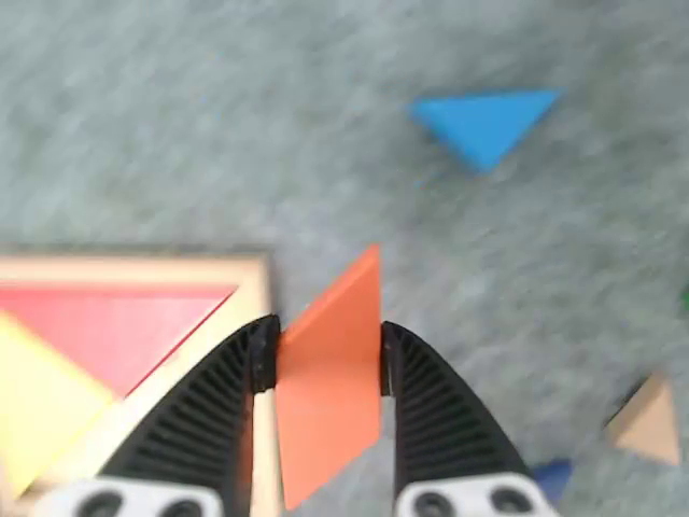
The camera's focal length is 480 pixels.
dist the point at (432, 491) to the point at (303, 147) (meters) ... 0.13
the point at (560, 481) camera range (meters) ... 0.21
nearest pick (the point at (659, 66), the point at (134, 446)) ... point at (134, 446)
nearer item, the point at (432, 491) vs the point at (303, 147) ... point at (432, 491)
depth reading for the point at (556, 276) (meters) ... 0.19
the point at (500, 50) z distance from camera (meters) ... 0.16
